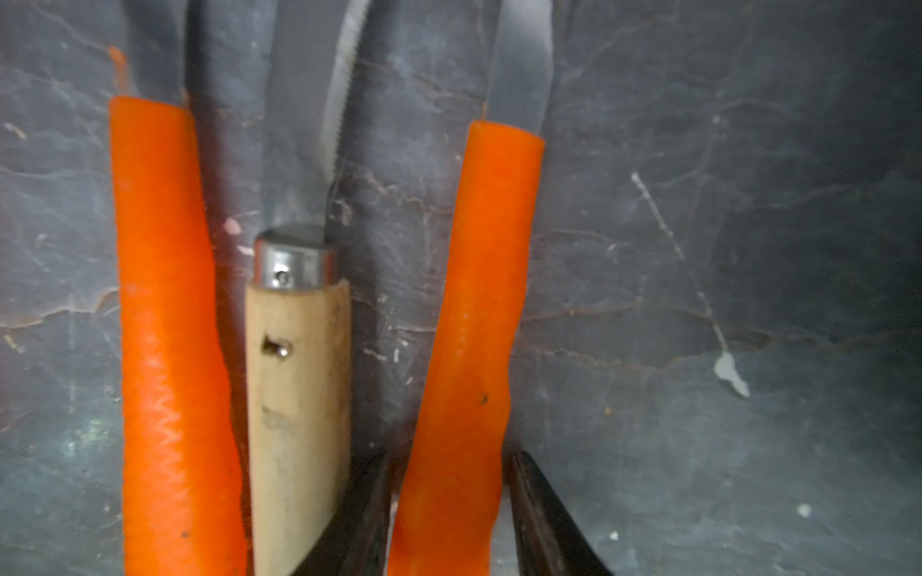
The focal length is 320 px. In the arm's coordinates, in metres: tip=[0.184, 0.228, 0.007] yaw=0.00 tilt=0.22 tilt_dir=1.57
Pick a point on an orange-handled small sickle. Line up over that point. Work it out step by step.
Orange-handled small sickle: at (453, 483)
Going straight down, the gripper lands at: (455, 471)
Offset right in the image ≈ -0.001 m
Offset up in the image ≈ 0.010 m (measured in the arm's xy plane; from this camera angle, the point appears below the landing spot)
Image right, in the arm's axes = (cos(yaw), sin(yaw)) = (cos(0.00), sin(0.00)) = (1.000, 0.000)
Image up, in the arm's axes = (-sin(yaw), cos(yaw)) = (0.000, 1.000)
Move = offset right · image right + offset up · image up = -0.001 · (1.000, 0.000) + 0.010 · (0.000, 1.000) = (-0.001, 0.010) m
Goal = tip + move = (0.184, 0.228) + (-0.001, 0.010) = (0.183, 0.238) m
Length of the move = √((-0.001)² + 0.010²) = 0.010 m
Already lined up (within 0.02 m)? 0.010 < 0.02, so yes
